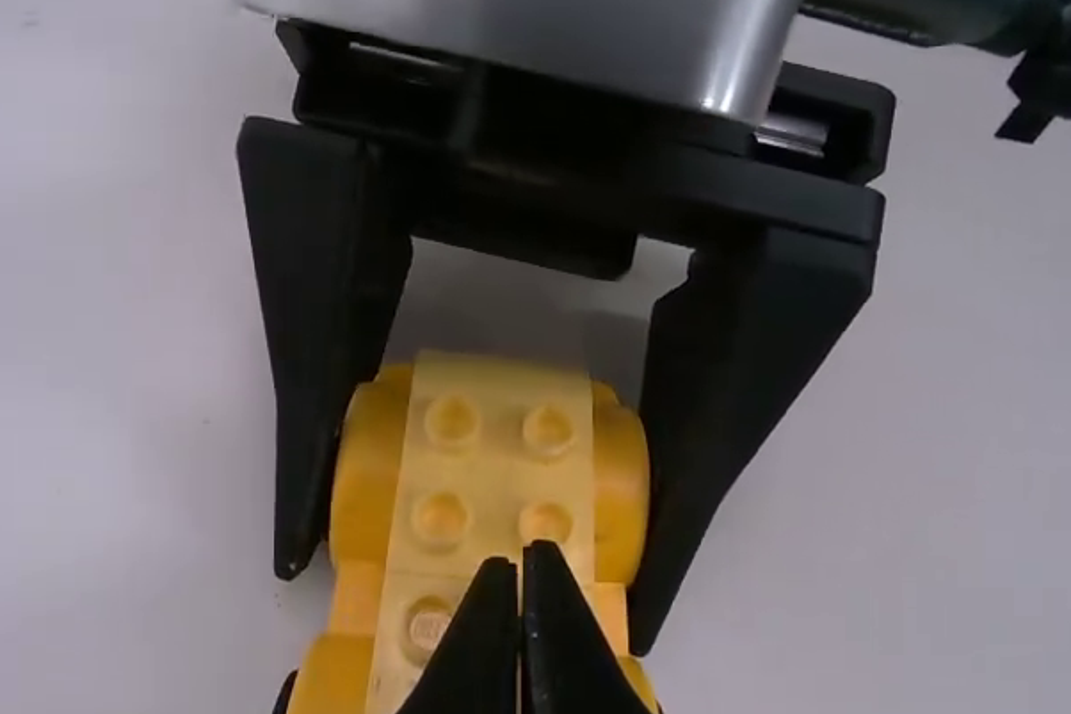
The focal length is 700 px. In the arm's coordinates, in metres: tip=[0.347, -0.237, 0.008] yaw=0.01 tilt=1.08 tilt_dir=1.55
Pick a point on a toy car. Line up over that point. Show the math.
Toy car: pixel (431, 547)
Going straight down, the gripper lands at: (507, 657)
Offset right in the picture ≈ -0.013 m
Offset up in the picture ≈ 0.008 m
Picture right, in the arm's axes = (cos(yaw), sin(yaw)) = (cos(0.01), sin(0.01)) = (1.000, 0.010)
Picture up, in the arm's axes = (-sin(yaw), cos(yaw)) = (-0.010, 1.000)
Move = offset right * picture right + offset up * picture up = -0.013 * (1.000, 0.010) + 0.008 * (-0.010, 1.000) = (-0.013, 0.008) m
Goal = tip + move = (0.347, -0.237) + (-0.013, 0.008) = (0.334, -0.229) m
Length of the move = sqrt((-0.013)^2 + 0.008^2) = 0.015 m
Lined up to begin with (within 0.02 m)? 0.015 < 0.02, so yes
